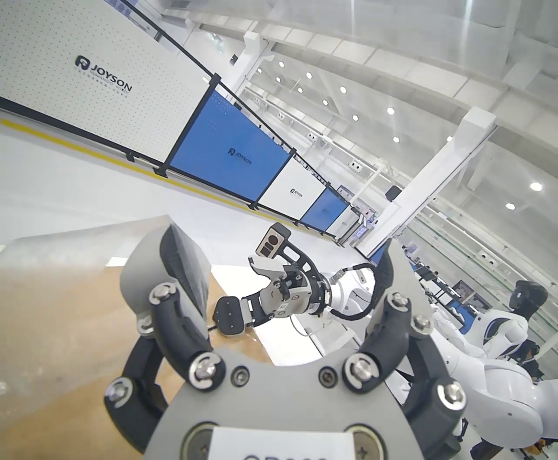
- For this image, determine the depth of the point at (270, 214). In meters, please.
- 4.0 m
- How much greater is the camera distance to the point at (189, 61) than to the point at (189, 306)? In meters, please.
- 1.7 m
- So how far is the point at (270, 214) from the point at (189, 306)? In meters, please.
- 3.9 m
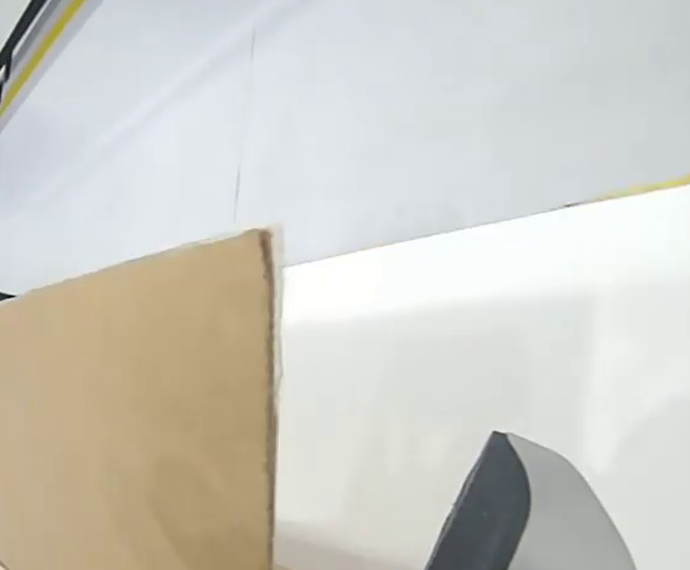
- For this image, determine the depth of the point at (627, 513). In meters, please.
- 0.2 m
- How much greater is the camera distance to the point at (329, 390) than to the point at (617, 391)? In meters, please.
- 0.1 m
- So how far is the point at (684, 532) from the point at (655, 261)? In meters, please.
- 0.1 m
